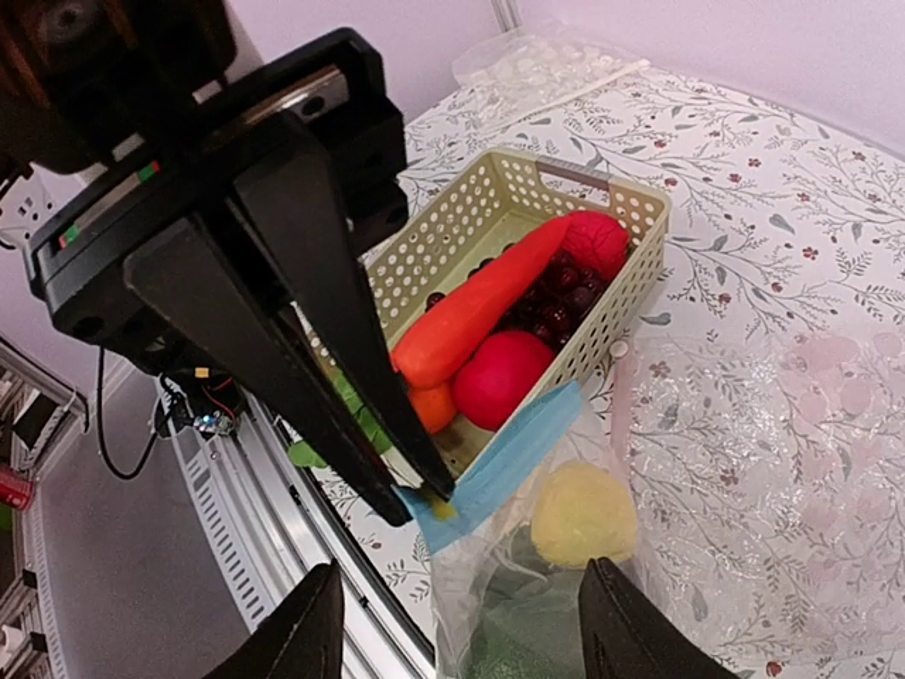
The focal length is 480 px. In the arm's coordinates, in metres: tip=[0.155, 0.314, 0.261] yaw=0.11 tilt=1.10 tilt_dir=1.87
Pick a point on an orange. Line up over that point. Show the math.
Orange: at (434, 406)
Spot straight below the gripper: (586, 615)
Gap right in the picture ~ -0.087 m
Gap up in the picture ~ 0.153 m
Picture right, in the arm's axes = (cos(yaw), sin(yaw)) = (cos(0.11), sin(0.11)) = (0.994, 0.110)
Picture up, in the arm's axes = (-sin(yaw), cos(yaw)) = (-0.110, 0.994)
Move = gap right * picture right + gap up * picture up = -0.087 * (0.994, 0.110) + 0.153 * (-0.110, 0.994) = (-0.103, 0.143) m
Target = tip + move = (0.155, 0.314) + (-0.103, 0.143) = (0.052, 0.457) m
Distance to move = sqrt((-0.103)**2 + 0.143**2) = 0.176 m
Lined up already (within 0.02 m)? 0.176 >= 0.02, so no
